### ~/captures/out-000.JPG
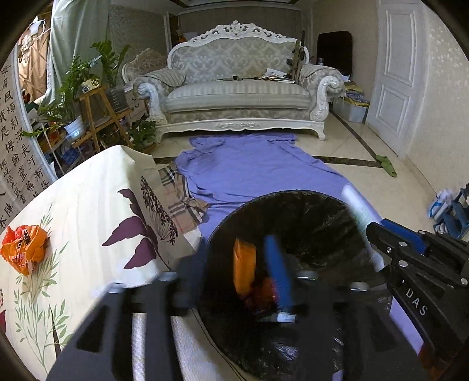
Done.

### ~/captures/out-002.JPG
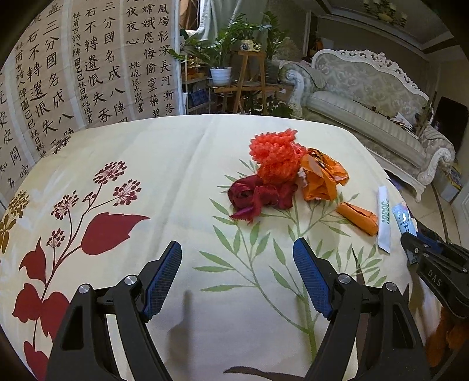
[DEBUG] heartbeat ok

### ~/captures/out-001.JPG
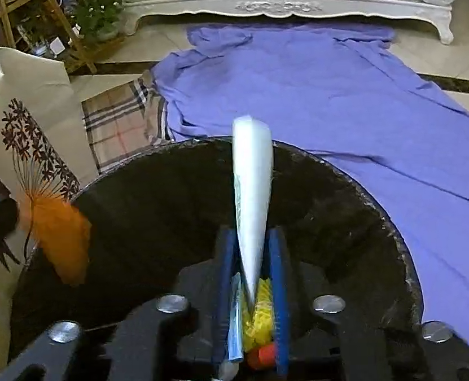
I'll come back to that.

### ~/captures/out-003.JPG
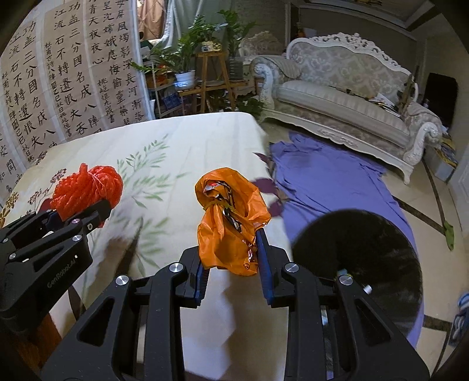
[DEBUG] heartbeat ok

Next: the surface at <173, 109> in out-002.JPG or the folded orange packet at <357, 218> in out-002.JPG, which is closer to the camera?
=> the folded orange packet at <357, 218> in out-002.JPG
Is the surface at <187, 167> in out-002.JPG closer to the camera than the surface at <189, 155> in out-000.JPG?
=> yes
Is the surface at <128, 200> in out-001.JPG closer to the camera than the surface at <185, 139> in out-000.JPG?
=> yes
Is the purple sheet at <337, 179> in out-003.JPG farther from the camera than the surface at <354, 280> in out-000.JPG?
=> yes
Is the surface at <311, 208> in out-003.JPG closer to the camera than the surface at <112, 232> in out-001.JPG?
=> no
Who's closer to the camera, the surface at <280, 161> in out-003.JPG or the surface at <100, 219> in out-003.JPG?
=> the surface at <100, 219> in out-003.JPG
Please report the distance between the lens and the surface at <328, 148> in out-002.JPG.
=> 0.27 m
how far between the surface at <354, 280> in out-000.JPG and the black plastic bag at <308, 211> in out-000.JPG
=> 0.15 m
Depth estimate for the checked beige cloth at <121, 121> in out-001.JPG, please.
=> 1.18 m
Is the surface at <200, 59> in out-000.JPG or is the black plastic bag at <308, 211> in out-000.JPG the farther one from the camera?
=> the surface at <200, 59> in out-000.JPG
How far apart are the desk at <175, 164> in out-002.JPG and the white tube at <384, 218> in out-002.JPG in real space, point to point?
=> 0.27 m
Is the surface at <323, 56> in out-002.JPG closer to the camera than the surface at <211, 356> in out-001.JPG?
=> no
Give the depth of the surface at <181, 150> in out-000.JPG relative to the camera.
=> 1.45 m
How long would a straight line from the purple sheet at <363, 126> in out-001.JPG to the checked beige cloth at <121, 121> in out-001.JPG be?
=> 0.83 m
